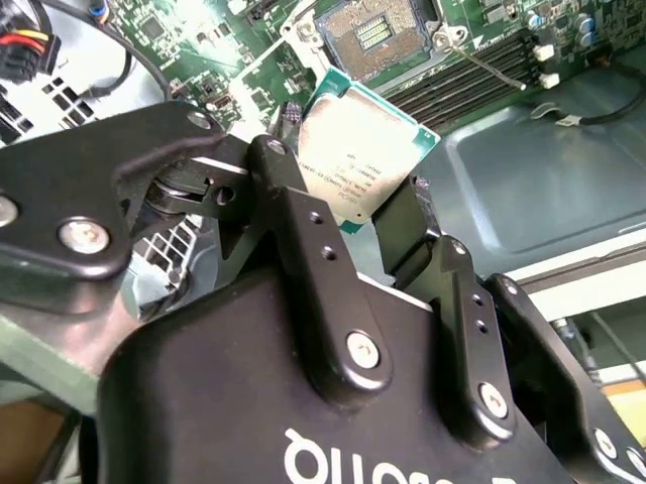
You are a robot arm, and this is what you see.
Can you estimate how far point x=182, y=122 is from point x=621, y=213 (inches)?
8.0
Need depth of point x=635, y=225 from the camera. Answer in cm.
18.4
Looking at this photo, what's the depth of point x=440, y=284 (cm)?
10.9
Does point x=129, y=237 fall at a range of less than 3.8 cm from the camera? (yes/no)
No.
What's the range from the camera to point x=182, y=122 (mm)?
101
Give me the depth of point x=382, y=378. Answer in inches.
2.6
